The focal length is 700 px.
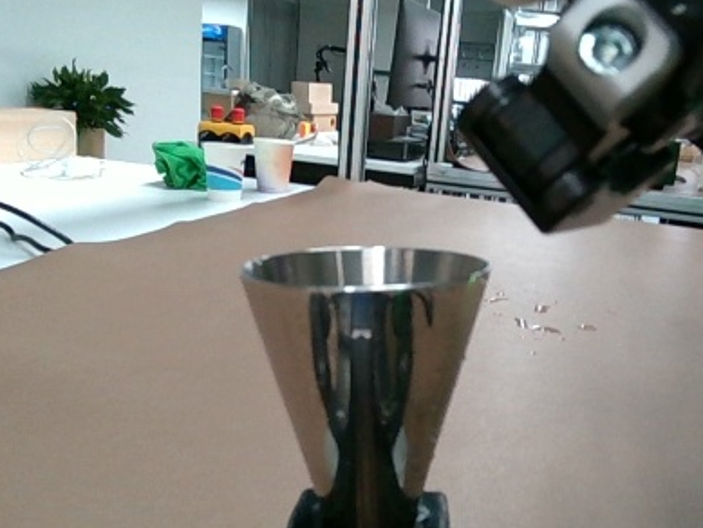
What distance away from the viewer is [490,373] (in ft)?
1.52

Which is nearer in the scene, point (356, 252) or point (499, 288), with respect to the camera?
point (356, 252)

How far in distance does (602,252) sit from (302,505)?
0.81m

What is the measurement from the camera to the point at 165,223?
902 mm

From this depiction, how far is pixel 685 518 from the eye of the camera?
30.1 cm

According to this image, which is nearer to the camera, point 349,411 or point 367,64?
point 349,411

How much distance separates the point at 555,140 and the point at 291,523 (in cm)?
10.5

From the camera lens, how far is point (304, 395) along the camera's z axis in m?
0.12

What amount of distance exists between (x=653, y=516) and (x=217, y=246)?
21.92 inches

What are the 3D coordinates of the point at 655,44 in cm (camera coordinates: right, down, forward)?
(6.5, -4.7, 14.5)

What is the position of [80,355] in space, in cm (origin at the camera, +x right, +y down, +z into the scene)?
(-16.7, 5.7, 44.9)

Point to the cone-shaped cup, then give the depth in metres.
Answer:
(364, 375), 0.116 metres

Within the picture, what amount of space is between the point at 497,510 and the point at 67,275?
0.45 meters

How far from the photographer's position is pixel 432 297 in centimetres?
11.4

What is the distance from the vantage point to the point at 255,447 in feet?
1.14

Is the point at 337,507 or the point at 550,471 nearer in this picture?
the point at 337,507

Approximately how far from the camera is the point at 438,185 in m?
1.81

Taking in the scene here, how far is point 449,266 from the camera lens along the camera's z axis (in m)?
0.14
